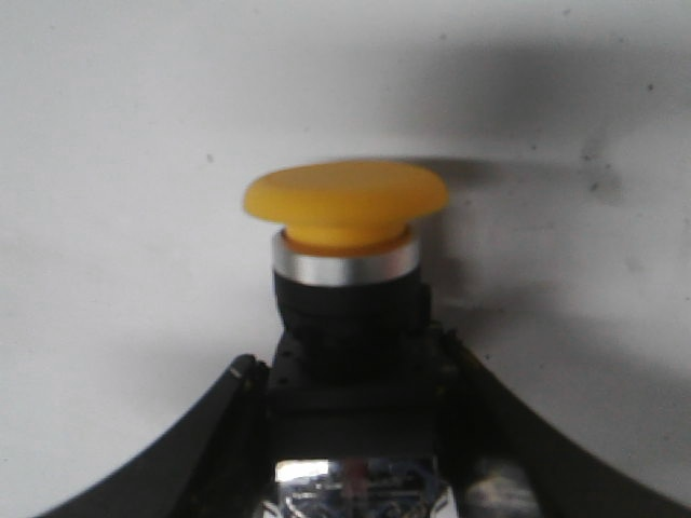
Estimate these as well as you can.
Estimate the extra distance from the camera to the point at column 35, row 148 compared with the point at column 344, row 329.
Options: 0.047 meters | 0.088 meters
0.047 meters
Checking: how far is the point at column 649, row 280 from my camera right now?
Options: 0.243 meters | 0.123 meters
0.123 meters
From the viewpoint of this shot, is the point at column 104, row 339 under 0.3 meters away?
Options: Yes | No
Yes
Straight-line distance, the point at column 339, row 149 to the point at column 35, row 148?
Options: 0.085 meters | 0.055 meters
0.085 meters
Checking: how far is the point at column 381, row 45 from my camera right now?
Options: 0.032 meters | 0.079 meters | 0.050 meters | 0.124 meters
0.124 meters
